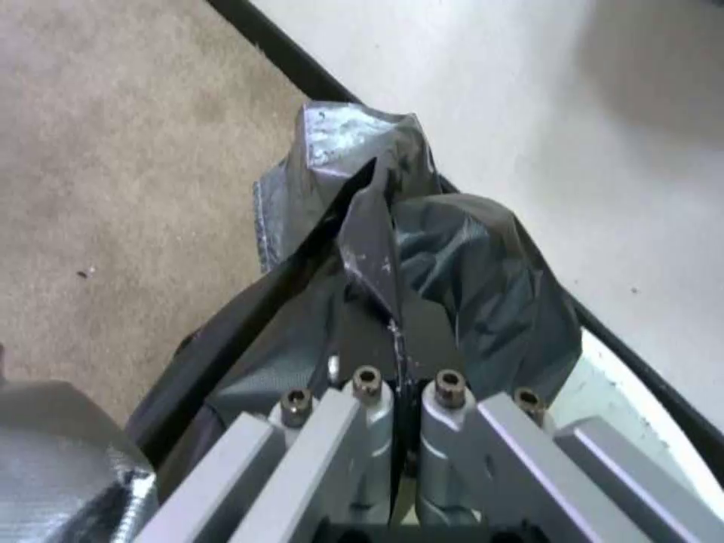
For this image, is the camera closer to the spot at (701, 51) or not, when compared with the trash bag at (437, 257)? Answer yes or no.
Answer: no
Tell me whether the spot at (364, 434) is closer to the camera than the spot at (585, 103). Answer yes or no.
Answer: yes
how far away is the spot at (526, 467) from the trash bag at (437, 257)
Use a full sentence.
Answer: The trash bag at (437, 257) and the spot at (526, 467) sit about 9.1 cm from each other.
What's the camera depth reading for the spot at (526, 467)? Tell me briefly.
Answer: The depth of the spot at (526, 467) is 6.8 cm.
What is the Euclidean distance between the spot at (364, 434) and the spot at (701, 51)? Use a full sentence.
Answer: The direct distance between the spot at (364, 434) and the spot at (701, 51) works out to 41.9 cm.
